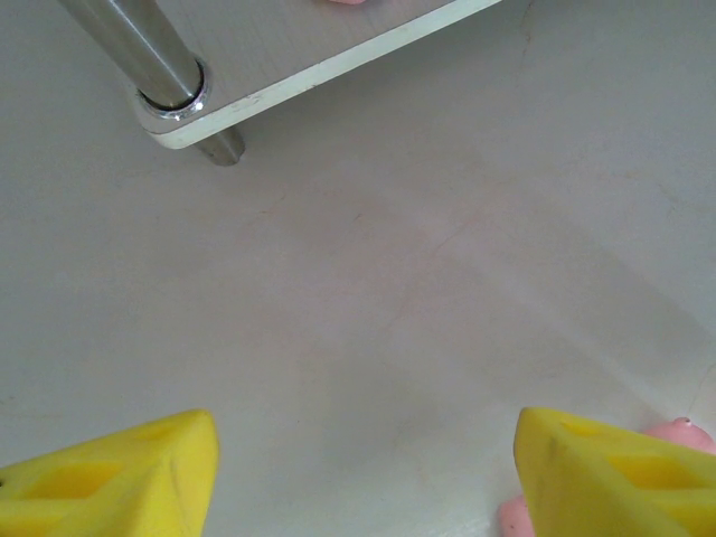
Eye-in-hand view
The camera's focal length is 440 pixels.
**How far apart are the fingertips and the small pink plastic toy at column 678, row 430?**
196 mm

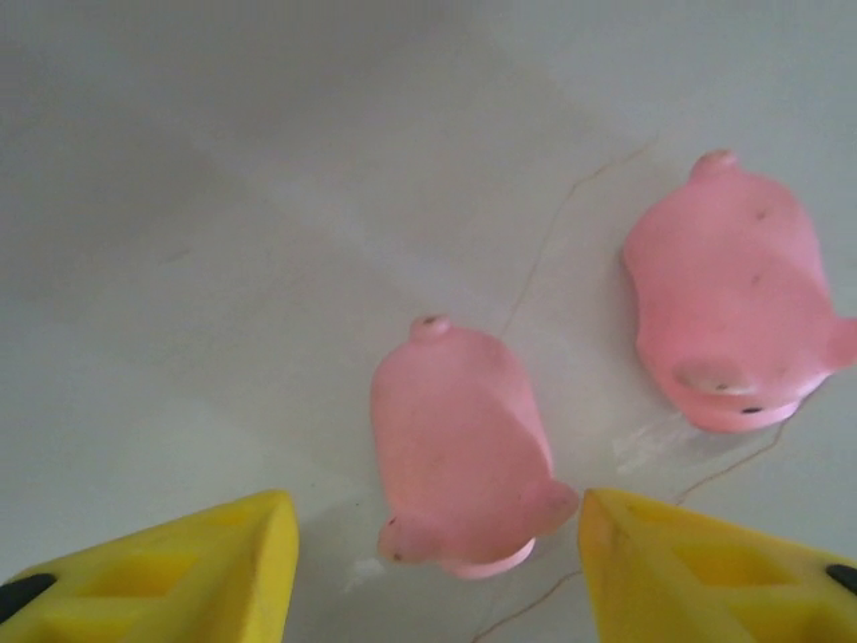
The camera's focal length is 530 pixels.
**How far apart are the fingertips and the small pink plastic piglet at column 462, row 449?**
15 mm

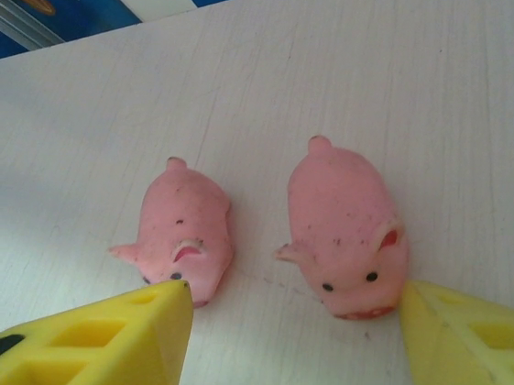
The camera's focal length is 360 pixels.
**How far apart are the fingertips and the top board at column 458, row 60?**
96 mm

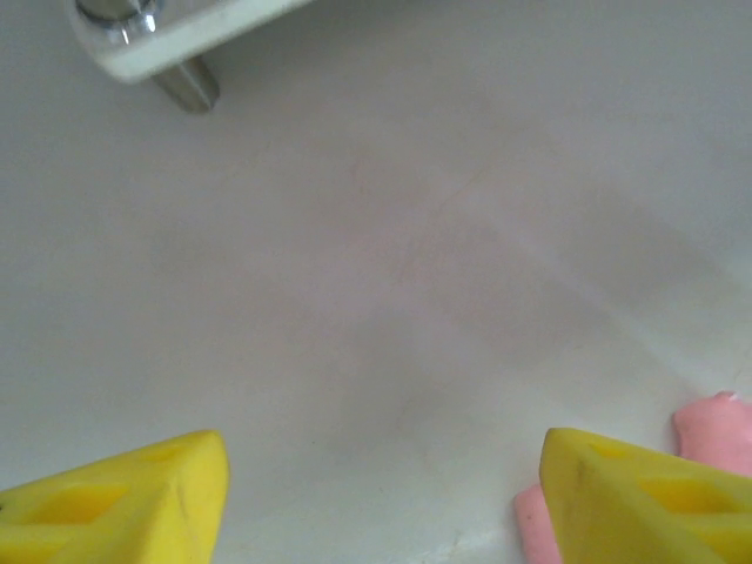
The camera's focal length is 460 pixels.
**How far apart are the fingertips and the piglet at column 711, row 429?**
170 mm

